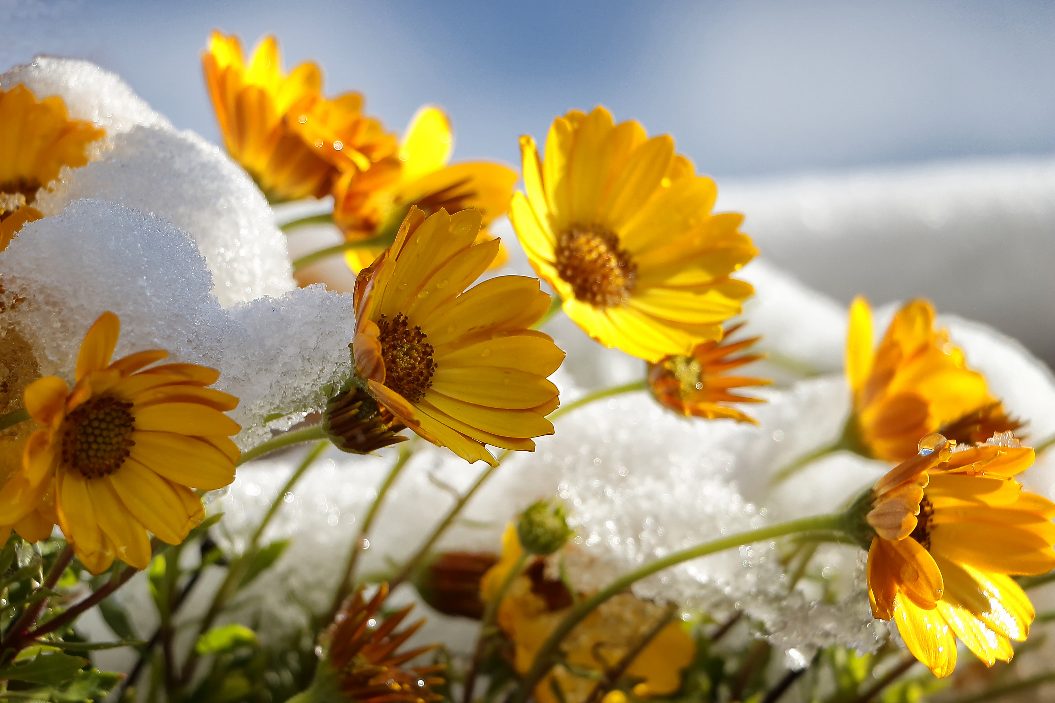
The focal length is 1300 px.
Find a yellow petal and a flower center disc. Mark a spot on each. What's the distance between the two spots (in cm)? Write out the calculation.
Yellow petal: at (182, 460), depth ~ 19.9 cm
Flower center disc: at (406, 357), depth ~ 21.1 cm
Offset across the image ~ 3.7 cm
Depth offset = 21.1 - 19.9 = 1.2 cm
Straight-line distance = sqrt(offset across the image**2 + depth offset**2) = sqrt(3.7**2 + 1.2**2) = 3.9 cm
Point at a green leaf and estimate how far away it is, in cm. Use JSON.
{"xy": [45, 669], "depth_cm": 22.5}
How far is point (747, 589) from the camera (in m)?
0.276
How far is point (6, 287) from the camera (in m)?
0.203
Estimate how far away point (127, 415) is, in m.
0.198
